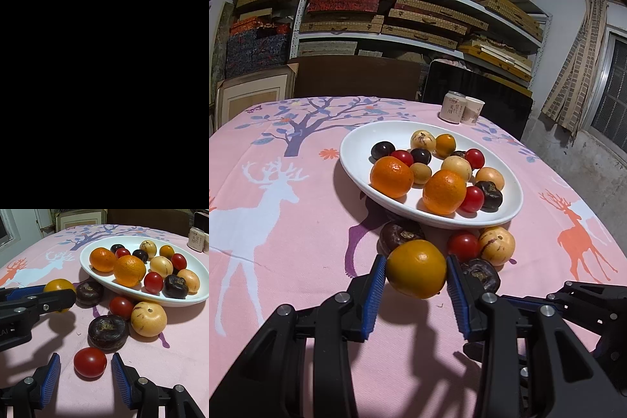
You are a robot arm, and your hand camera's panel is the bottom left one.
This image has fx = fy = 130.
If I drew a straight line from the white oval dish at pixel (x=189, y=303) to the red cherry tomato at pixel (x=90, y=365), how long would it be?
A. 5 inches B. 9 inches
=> A
